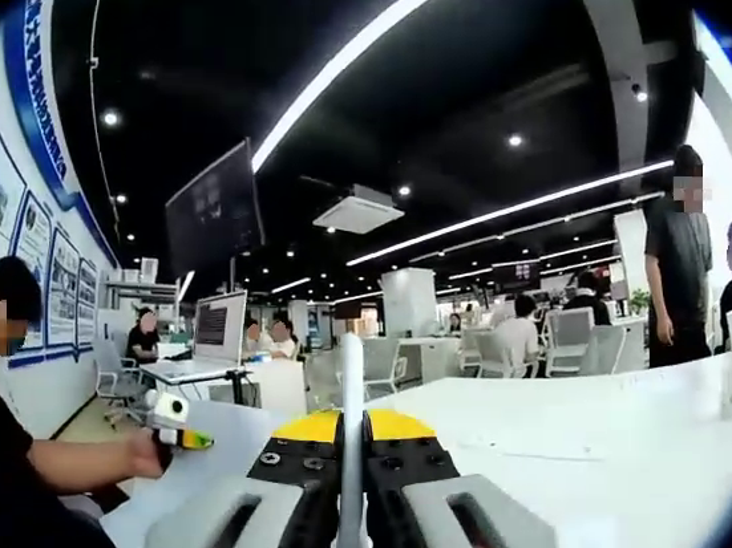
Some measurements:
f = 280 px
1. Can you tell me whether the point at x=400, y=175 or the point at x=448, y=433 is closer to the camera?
The point at x=448, y=433.
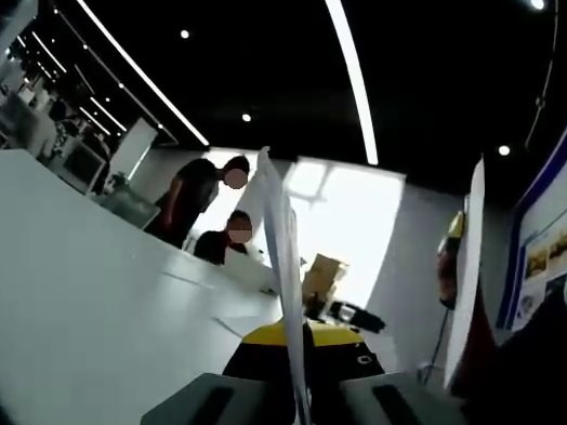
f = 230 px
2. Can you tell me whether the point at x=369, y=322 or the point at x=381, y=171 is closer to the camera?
The point at x=369, y=322.
